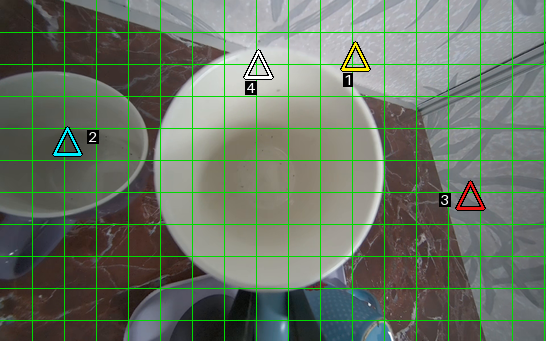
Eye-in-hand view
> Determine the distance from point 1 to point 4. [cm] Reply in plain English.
Point 4 lies at a distance from point 1 of about 41.7 centimeters.
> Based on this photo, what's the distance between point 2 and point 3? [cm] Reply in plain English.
As the crow flies, point 2 to point 3 is 86.7 centimeters.
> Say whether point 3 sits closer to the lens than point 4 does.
No
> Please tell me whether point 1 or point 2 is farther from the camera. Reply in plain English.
In terms of distance to the camera, between point 1 and point 2 the larger belongs to point 1.
